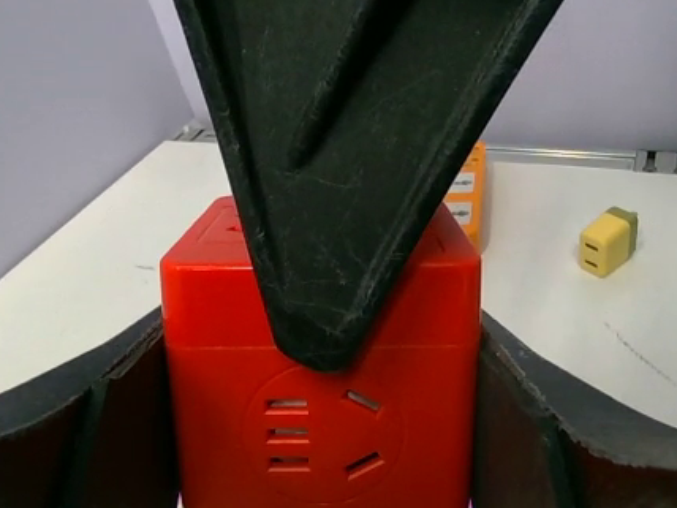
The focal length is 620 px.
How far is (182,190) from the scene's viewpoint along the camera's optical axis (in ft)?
2.485

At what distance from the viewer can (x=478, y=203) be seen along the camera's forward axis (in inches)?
22.27

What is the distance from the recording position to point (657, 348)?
1.454 feet

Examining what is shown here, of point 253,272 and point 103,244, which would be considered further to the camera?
point 103,244

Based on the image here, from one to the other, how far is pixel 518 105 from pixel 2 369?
0.597 m

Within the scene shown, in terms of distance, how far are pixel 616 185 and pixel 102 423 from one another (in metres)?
0.602

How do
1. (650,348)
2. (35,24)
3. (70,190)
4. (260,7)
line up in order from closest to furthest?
(260,7) → (650,348) → (35,24) → (70,190)

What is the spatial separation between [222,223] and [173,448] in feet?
0.150

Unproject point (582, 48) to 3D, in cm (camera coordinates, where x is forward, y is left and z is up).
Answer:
(63.6, -25.7, 21.6)

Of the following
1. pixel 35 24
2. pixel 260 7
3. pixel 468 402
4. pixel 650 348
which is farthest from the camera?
pixel 35 24

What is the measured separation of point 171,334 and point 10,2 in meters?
0.687

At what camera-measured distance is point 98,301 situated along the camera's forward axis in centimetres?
62.0

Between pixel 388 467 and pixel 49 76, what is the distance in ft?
2.370

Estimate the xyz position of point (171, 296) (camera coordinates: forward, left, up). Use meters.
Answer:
(0.110, 0.029, -0.007)

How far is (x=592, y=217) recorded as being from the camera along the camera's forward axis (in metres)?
0.567

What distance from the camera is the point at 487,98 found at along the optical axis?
8.9 centimetres

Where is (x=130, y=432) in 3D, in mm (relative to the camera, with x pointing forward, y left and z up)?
(99, 33, -28)

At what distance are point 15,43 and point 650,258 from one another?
26.41 inches

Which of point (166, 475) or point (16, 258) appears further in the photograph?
point (16, 258)

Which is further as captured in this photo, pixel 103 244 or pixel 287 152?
pixel 103 244

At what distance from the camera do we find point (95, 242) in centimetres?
70.5

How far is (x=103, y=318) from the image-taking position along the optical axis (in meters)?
0.597

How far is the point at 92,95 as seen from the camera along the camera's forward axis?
2.510 feet
